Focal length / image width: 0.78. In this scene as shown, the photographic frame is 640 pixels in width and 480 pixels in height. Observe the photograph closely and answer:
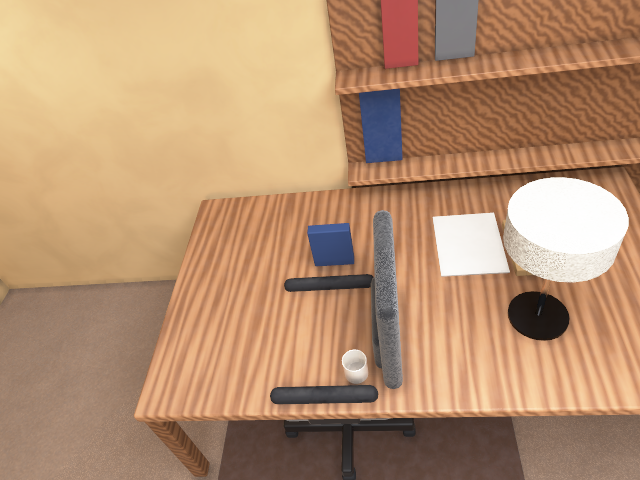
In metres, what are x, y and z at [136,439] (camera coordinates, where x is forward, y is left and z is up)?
(2.619, 0.950, -1.033)

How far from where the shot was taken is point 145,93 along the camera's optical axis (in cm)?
235.4

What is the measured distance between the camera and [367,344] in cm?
197.5

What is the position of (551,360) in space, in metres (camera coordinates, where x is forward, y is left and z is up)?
(1.818, -0.832, -0.433)

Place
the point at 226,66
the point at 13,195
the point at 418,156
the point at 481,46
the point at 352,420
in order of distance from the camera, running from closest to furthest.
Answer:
the point at 352,420 → the point at 481,46 → the point at 226,66 → the point at 418,156 → the point at 13,195

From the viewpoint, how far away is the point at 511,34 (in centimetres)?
203.8

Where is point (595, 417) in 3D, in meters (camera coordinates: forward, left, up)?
(2.356, -1.284, -0.827)

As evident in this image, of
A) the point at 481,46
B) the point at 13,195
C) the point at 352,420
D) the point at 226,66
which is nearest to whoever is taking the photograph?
the point at 352,420

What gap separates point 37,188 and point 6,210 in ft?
1.041

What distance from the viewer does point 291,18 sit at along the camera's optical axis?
2067 millimetres

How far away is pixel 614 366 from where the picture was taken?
1.768 meters

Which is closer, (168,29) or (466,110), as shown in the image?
(168,29)

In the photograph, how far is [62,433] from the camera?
2.705 meters

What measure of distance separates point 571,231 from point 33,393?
292.1 centimetres

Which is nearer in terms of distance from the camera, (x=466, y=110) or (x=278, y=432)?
(x=466, y=110)

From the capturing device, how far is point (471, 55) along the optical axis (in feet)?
6.856

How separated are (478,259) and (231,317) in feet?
3.573

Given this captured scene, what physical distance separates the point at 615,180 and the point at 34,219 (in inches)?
124.50

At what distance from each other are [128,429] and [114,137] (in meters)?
1.519

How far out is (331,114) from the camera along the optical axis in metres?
2.385

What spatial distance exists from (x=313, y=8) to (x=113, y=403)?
227.0 centimetres

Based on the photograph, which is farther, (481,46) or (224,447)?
(224,447)

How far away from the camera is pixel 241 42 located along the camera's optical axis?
215.2 cm
